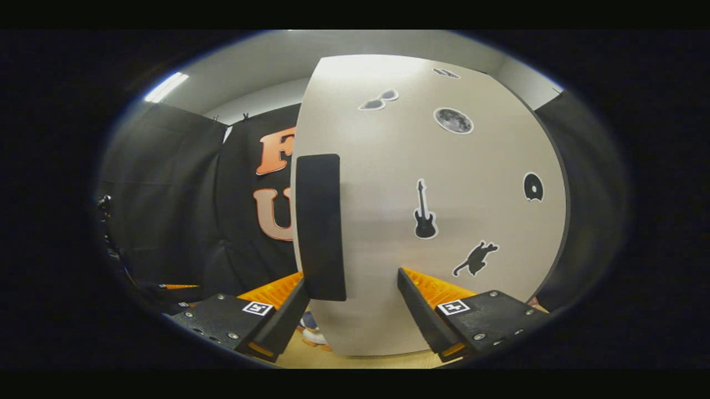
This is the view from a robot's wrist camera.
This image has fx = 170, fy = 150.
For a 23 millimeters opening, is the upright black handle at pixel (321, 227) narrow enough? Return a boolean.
False

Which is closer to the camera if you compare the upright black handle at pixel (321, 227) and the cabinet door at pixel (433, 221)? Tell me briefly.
Closer: the upright black handle

